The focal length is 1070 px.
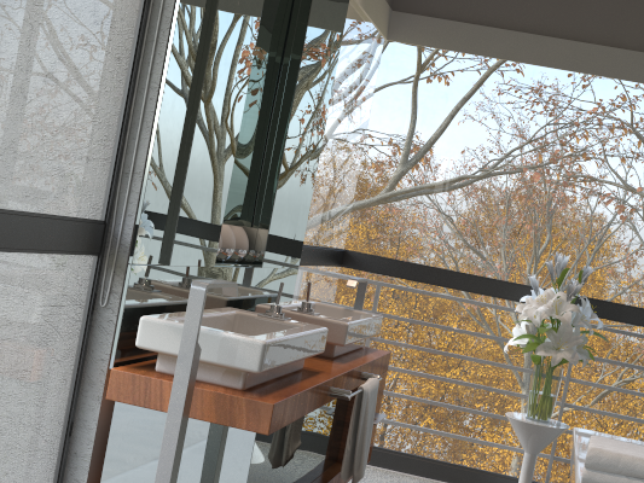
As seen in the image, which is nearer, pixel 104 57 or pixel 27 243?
pixel 27 243

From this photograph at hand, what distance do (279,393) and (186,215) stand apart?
610 millimetres

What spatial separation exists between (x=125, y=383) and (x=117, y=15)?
3.35 m

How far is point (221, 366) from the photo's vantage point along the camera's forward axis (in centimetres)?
287

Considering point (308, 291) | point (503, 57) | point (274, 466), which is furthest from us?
point (503, 57)

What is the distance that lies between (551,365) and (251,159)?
66.0 inches

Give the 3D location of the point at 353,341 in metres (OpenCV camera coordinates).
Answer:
(0.12, 0.37, 3.98)

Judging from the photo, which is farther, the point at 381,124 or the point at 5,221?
the point at 381,124

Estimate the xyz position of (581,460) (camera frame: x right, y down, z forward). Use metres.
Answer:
(0.97, 0.82, 3.90)

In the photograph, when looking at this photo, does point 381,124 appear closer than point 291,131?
No

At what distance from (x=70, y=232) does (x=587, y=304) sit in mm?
2865

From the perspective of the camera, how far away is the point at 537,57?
212 inches

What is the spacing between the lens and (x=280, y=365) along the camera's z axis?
9.82ft

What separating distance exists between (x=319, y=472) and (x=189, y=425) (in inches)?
40.1

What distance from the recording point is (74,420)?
2.92 metres

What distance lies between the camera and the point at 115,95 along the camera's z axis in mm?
5652

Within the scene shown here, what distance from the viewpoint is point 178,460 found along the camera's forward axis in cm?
268

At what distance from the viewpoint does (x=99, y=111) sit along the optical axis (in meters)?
5.61

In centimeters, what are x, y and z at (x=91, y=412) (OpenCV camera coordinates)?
(-61, 46, 291)

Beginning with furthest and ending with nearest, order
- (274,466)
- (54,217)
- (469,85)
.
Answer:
(469,85) > (274,466) > (54,217)

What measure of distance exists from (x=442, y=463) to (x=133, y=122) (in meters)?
3.14

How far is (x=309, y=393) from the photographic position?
3138mm

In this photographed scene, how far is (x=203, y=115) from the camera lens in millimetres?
3162
